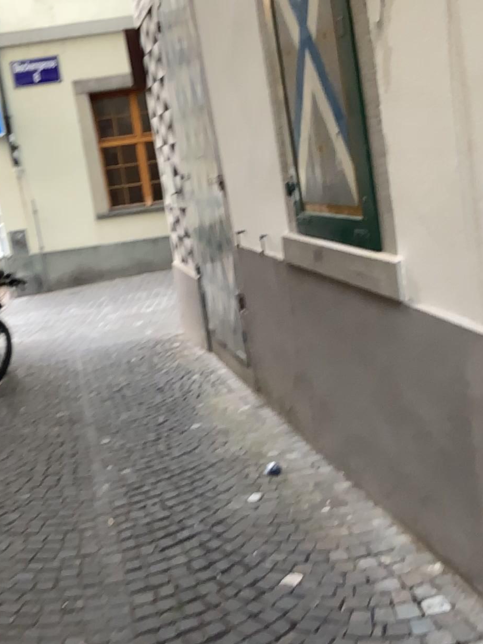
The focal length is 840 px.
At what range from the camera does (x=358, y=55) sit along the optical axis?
8.92ft

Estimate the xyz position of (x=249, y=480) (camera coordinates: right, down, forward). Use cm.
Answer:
(4, 74, 393)

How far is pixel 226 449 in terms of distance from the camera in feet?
14.5

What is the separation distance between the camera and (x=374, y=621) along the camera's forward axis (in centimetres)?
259

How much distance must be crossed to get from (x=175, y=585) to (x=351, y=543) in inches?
26.1

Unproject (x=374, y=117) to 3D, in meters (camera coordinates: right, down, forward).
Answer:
(0.43, -0.66, 2.73)

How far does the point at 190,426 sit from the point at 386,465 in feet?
6.32

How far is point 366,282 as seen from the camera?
10.1 ft

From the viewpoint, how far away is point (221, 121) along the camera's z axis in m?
4.73

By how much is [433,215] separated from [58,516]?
7.55 feet

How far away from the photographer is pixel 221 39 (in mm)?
4358

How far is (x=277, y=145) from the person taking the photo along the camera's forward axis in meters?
3.75

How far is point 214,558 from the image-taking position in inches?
126

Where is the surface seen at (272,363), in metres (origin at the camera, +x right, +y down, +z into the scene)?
(0.18, 0.24, 4.73)

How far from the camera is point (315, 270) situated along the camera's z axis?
3557 millimetres
